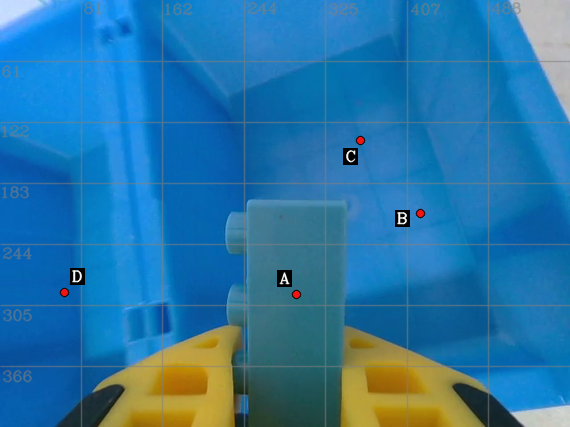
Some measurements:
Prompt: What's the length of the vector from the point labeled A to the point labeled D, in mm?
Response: 260mm

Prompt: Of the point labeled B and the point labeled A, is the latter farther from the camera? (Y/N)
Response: N

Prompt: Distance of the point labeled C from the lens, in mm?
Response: 234mm

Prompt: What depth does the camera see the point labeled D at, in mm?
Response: 260mm

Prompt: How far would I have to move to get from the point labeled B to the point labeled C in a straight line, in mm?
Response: 62mm

